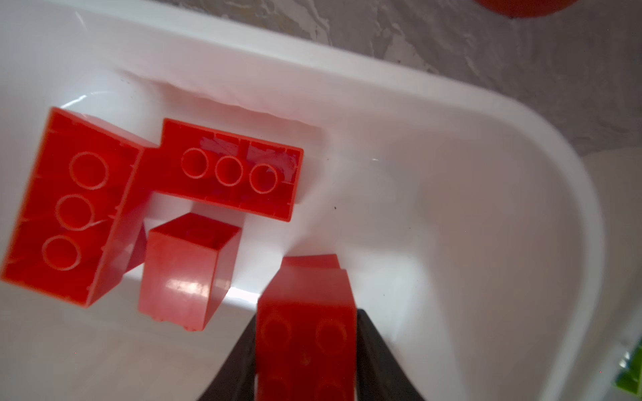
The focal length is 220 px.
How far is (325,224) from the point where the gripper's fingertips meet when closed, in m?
0.050

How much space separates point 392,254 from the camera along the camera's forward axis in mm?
129

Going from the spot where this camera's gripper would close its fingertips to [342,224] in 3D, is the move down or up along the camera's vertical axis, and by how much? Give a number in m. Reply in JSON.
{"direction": "up", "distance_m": 0.037}

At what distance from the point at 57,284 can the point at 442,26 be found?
0.664 feet

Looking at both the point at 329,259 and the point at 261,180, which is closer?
the point at 261,180

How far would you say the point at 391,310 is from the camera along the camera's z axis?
134 mm

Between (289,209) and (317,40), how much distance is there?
8.4 cm

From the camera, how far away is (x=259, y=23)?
0.117m

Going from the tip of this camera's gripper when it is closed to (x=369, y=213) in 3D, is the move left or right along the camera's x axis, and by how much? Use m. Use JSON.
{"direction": "right", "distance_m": 0.033}

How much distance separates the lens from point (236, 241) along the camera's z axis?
0.394 feet

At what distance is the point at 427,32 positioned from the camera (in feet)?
0.380

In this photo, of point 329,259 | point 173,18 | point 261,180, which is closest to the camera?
point 173,18

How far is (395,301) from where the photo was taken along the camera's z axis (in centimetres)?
13.3

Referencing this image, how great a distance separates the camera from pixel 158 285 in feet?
0.317

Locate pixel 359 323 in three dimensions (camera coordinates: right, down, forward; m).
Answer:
(0.019, 0.044, 0.085)

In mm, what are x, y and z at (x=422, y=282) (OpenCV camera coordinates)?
(65, 45, 128)

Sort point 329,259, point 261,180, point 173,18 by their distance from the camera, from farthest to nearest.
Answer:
point 329,259 → point 261,180 → point 173,18

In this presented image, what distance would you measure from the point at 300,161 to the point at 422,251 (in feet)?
0.279

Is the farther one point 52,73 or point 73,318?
point 73,318

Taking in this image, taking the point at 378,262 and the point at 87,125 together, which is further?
the point at 378,262

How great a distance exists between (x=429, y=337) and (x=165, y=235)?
13.9 cm

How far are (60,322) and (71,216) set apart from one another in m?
0.117

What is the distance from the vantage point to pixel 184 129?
0.324 feet

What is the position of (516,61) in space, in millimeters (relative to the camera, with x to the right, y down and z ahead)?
(108, -66, 116)

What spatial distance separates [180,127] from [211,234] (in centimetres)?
4.7

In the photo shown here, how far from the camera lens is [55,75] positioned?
102mm

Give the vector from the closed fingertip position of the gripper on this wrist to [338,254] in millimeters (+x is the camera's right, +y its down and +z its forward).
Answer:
(17, -20, 35)
